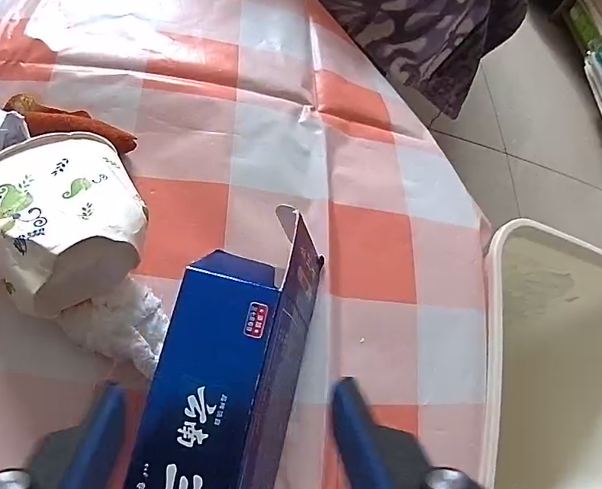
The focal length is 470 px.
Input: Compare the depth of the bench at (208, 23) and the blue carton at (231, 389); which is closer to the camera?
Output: blue carton
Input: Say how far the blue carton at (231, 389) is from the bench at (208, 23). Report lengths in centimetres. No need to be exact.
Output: 25
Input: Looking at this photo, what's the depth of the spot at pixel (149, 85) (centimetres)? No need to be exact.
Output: 26
